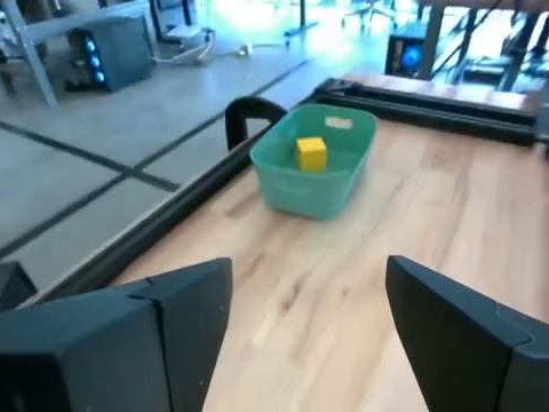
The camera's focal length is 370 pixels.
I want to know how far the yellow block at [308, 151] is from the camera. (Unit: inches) roughly 17.0 inches
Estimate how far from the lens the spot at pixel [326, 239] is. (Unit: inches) roughly 14.1 inches
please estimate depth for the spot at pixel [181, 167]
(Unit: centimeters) roughly 200.7 centimeters
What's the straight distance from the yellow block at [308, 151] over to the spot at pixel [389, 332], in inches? roughly 8.9 inches
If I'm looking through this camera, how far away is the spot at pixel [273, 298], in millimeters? roughly 304 millimeters
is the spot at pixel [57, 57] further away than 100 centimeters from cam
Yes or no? yes
